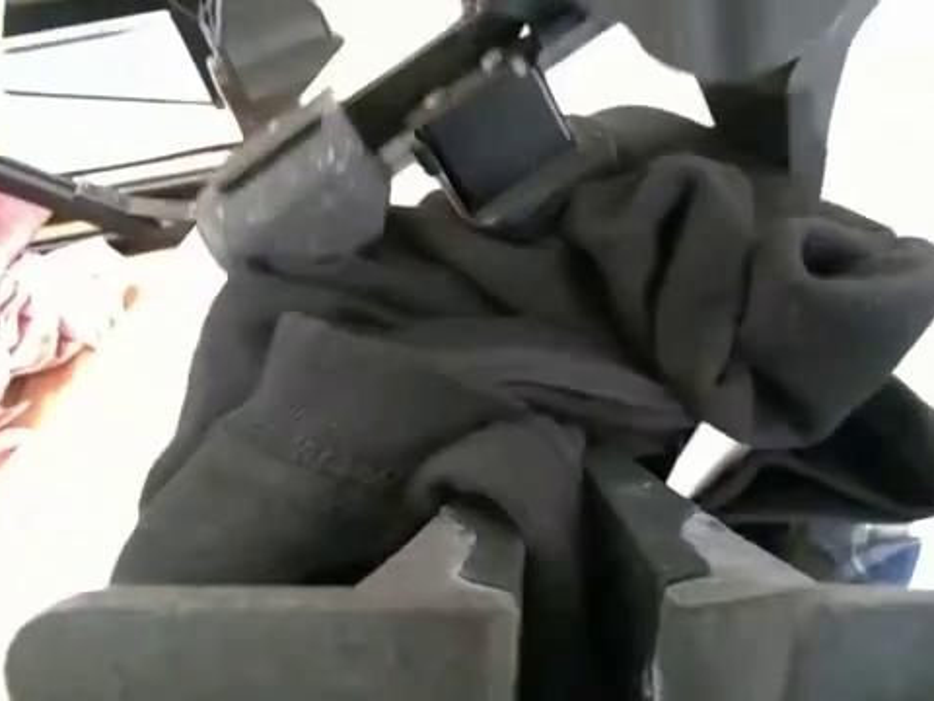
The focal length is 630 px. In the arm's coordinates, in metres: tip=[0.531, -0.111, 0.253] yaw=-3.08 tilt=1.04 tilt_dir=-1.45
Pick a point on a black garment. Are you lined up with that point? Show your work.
Black garment: at (534, 458)
Where the gripper would land if lowered vertically: (544, 460)
Offset right in the image ≈ -0.001 m
Offset up in the image ≈ -0.013 m
Image right, in the arm's axes = (cos(yaw), sin(yaw)) = (cos(-3.08), sin(-3.08)) = (-0.998, -0.062)
Image up, in the arm's axes = (-sin(yaw), cos(yaw)) = (0.062, -0.998)
Move = offset right * image right + offset up * image up = -0.001 * (-0.998, -0.062) + (-0.013) * (0.062, -0.998) = (0.000, 0.013) m
Goal = tip + move = (0.531, -0.111) + (0.000, 0.013) = (0.531, -0.098) m
Distance to move = sqrt(0.000^2 + 0.013^2) = 0.013 m
Lined up (within 0.02 m)? 0.013 < 0.02, so yes
